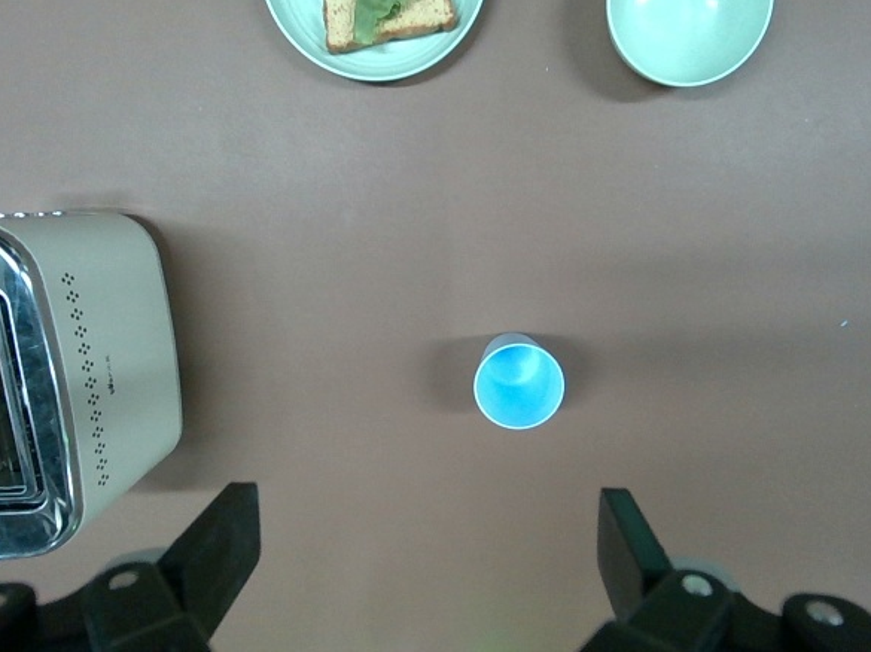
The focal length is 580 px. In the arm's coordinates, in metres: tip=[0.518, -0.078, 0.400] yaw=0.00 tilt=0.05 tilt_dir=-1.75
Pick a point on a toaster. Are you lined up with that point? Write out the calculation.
Toaster: at (82, 383)
Spot straight below the gripper: (460, 305)
Error right in the image ≈ -0.277 m
Error up in the image ≈ -0.030 m
Image right, in the arm's axes = (cos(yaw), sin(yaw)) = (cos(0.00), sin(0.00)) = (1.000, 0.000)
Image up, in the arm's axes = (-sin(yaw), cos(yaw)) = (0.000, 1.000)
Move = error right · image right + error up · image up = -0.277 · (1.000, 0.000) + (-0.030) · (0.000, 1.000) = (-0.277, -0.030) m
Goal = tip + move = (0.518, -0.078) + (-0.277, -0.030) = (0.241, -0.108) m
Length of the move = √((-0.277)² + (-0.030)²) = 0.279 m
Lined up (within 0.02 m)? 0.279 ≥ 0.02, so no
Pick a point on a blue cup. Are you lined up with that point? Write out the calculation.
Blue cup: at (518, 380)
Spot straight below the gripper: (460, 305)
Error right in the image ≈ 0.056 m
Error up in the image ≈ -0.076 m
Image right, in the arm's axes = (cos(yaw), sin(yaw)) = (cos(0.00), sin(0.00)) = (1.000, 0.000)
Image up, in the arm's axes = (-sin(yaw), cos(yaw)) = (0.000, 1.000)
Move = error right · image right + error up · image up = 0.056 · (1.000, 0.000) + (-0.076) · (0.000, 1.000) = (0.056, -0.076) m
Goal = tip + move = (0.518, -0.078) + (0.056, -0.076) = (0.574, -0.154) m
Length of the move = √(0.056² + (-0.076)²) = 0.094 m
Lined up (within 0.02 m)? 0.094 ≥ 0.02, so no
